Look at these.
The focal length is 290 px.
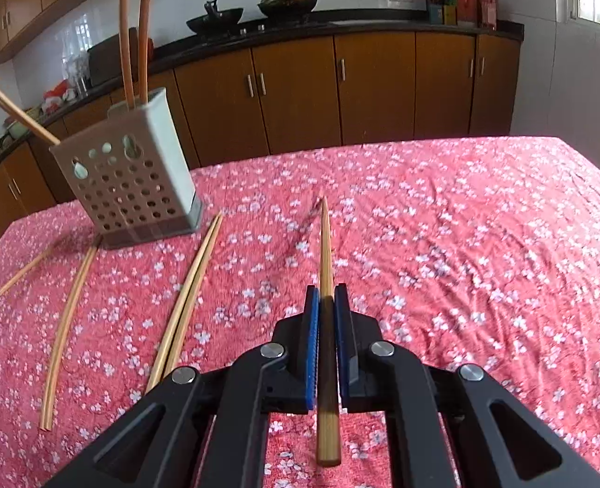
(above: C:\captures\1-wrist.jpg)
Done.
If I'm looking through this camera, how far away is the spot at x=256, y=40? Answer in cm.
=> 104 centimeters.
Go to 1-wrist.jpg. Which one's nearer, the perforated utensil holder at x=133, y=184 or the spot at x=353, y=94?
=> The perforated utensil holder at x=133, y=184.
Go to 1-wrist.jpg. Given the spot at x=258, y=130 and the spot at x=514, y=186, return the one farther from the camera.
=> The spot at x=258, y=130.
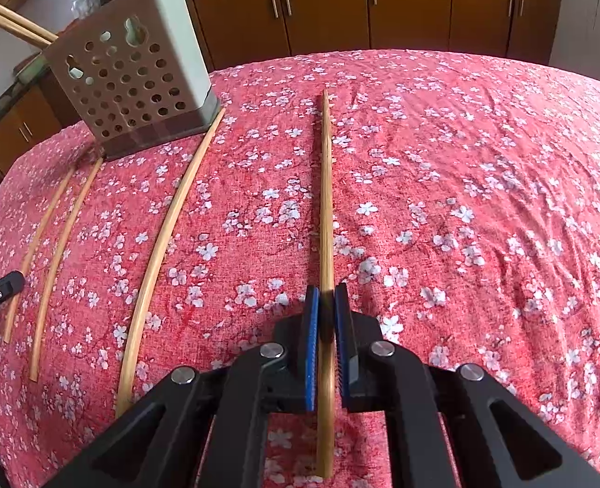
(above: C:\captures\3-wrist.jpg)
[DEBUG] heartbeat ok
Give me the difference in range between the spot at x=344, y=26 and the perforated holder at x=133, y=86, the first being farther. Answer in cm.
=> 83 centimeters.
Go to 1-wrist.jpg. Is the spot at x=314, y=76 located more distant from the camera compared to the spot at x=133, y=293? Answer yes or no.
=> Yes.
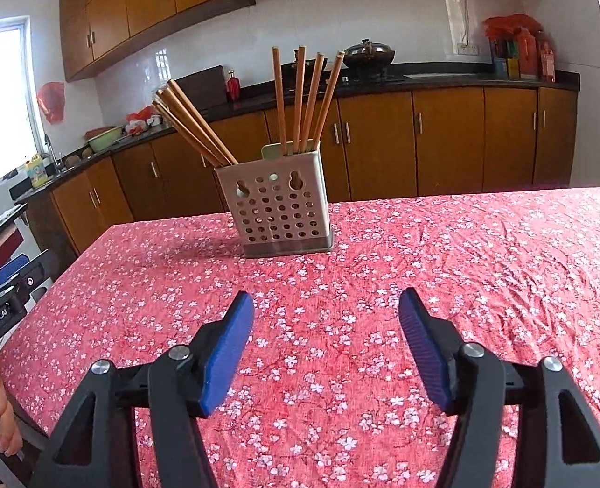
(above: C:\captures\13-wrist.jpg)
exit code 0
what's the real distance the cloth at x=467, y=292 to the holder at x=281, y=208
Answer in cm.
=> 25 centimeters.
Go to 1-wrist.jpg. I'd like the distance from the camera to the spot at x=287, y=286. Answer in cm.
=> 23 centimeters.
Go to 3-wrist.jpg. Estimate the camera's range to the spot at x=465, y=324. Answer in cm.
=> 11 centimeters.
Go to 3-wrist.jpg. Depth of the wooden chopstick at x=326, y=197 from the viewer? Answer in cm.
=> 16 centimeters.
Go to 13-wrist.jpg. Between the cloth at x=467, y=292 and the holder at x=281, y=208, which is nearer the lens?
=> The cloth.
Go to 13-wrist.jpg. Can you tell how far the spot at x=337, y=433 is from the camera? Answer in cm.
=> 19 centimeters.
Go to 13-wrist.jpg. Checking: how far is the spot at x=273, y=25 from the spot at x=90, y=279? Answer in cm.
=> 189 centimeters.
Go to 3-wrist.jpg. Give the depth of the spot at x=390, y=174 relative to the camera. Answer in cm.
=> 17 centimeters.
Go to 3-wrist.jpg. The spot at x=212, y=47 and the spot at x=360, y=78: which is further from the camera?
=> The spot at x=212, y=47.
